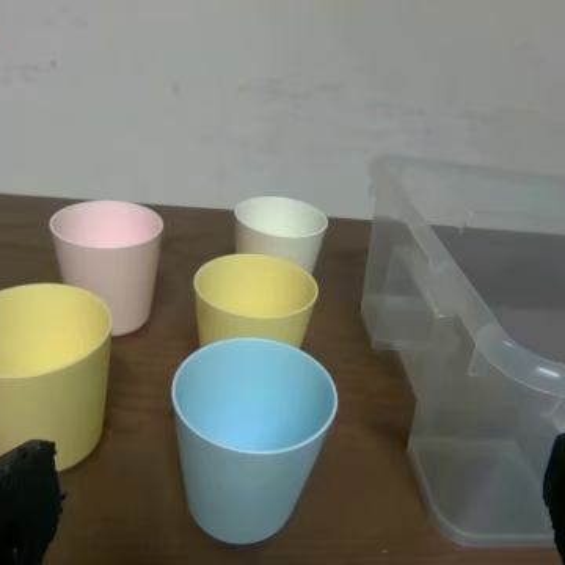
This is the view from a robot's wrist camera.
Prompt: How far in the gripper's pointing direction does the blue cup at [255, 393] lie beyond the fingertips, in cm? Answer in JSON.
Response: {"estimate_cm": 15.2}

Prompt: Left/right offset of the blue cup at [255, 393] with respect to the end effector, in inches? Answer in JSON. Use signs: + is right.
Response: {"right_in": -0.8}

